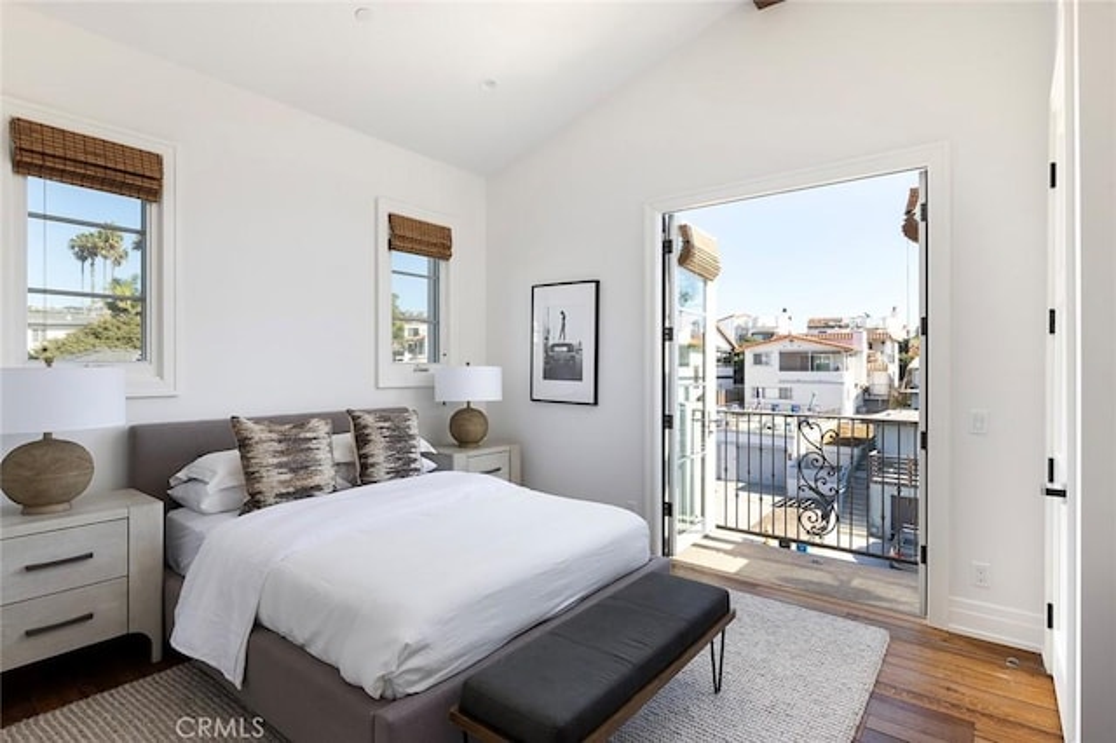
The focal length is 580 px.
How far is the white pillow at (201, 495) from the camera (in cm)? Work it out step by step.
Edge pixels: (167, 493), (247, 500)
Actual size: about 38.2 cm
Apparent size = sqrt((247 - 167)^2 + (500 - 493)^2) = 80 px
Distance = focal length * actual size / apparent size = 580 * 38.2 / 80 = 276.9 cm
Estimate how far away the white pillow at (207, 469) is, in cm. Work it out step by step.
Edge pixels: (169, 479), (242, 466)
Actual size: about 36.1 cm
Apparent size = sqrt((242 - 169)^2 + (479 - 466)^2) = 74 px
Distance = focal length * actual size / apparent size = 580 * 36.1 / 74 = 282.9 cm
